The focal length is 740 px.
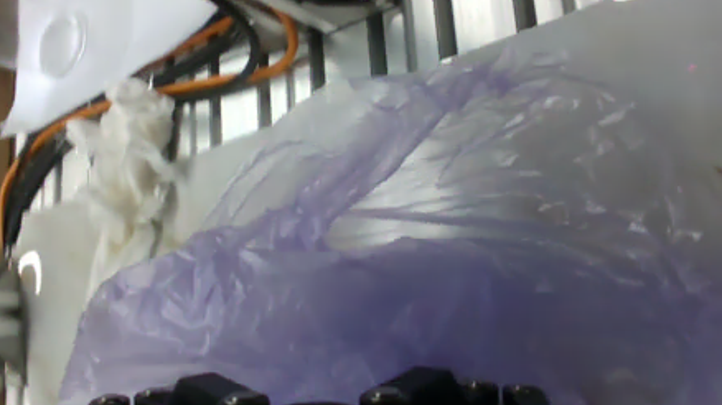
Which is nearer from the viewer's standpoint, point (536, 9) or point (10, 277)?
point (536, 9)

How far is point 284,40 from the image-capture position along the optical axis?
0.41 metres

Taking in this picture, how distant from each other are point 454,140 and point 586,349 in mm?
96

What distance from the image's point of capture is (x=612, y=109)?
0.31 metres

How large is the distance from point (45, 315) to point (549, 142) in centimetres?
36.8

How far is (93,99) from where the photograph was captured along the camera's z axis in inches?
20.00

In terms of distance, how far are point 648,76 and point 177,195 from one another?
27.6cm

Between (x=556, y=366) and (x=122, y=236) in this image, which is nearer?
(x=556, y=366)

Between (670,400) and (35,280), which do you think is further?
(35,280)

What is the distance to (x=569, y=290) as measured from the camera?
27.3 cm

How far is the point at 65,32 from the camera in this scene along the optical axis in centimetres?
53.9

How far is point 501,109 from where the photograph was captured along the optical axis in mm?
319

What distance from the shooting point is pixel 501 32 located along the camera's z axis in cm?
34.3

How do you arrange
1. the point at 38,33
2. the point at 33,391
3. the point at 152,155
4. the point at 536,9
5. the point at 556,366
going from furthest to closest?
the point at 38,33
the point at 33,391
the point at 152,155
the point at 536,9
the point at 556,366

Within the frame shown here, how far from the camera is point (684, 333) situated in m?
0.28

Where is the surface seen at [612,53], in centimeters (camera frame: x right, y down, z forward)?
(10.3, -6.2, 31.0)

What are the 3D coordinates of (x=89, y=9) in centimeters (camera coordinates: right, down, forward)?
(-19.8, -14.1, 53.1)

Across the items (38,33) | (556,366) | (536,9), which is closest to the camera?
(556,366)

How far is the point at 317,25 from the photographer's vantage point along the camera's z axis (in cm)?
39.2

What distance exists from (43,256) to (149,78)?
5.94 inches

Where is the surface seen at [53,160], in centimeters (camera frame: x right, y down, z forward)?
(-22.2, -3.0, 52.8)

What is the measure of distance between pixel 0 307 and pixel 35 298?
2.2 centimetres

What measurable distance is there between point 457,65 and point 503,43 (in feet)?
0.08
